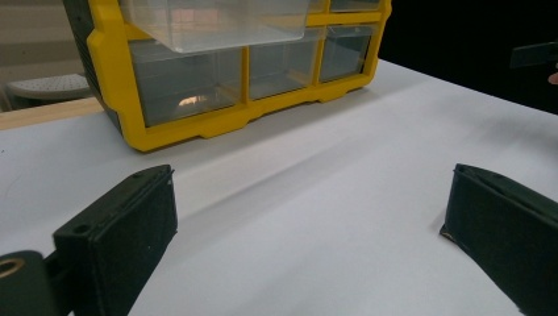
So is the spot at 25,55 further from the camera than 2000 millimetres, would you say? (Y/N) N
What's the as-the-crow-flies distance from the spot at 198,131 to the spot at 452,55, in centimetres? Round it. 91 centimetres
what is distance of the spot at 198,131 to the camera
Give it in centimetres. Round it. 30 centimetres
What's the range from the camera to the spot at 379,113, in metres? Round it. 0.41 metres
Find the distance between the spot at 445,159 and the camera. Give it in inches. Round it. 13 inches
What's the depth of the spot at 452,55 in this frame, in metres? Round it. 0.89 metres
